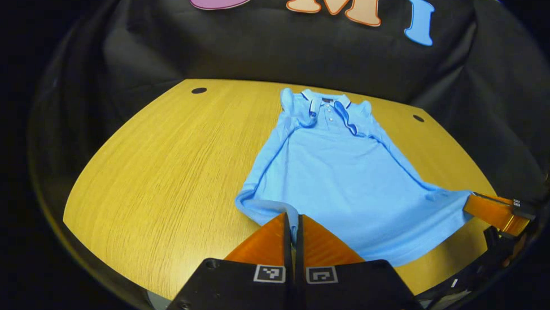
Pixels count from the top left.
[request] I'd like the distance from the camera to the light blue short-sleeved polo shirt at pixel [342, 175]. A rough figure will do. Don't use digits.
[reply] twenty-nine centimetres
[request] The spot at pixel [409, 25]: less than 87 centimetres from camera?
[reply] yes
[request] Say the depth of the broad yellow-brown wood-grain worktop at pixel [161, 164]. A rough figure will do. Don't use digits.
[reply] twenty-nine centimetres
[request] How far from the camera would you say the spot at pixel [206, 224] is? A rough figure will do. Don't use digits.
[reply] twenty-two centimetres
